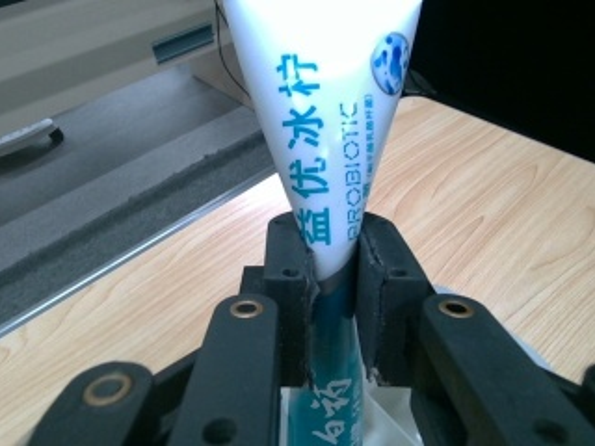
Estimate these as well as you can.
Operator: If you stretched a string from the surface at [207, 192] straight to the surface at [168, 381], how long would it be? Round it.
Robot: They're about 133 cm apart.
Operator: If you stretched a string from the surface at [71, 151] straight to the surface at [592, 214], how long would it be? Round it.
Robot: They're about 171 cm apart.
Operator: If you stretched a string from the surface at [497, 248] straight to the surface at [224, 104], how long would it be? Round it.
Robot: They're about 158 cm apart.
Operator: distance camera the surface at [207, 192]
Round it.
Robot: Depth: 136 cm.
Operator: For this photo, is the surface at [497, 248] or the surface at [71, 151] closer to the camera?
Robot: I'd say the surface at [497, 248].
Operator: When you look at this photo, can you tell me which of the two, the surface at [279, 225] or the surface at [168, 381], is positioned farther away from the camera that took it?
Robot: The surface at [279, 225] is farther.
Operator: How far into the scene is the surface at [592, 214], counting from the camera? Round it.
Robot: That's 35 cm.
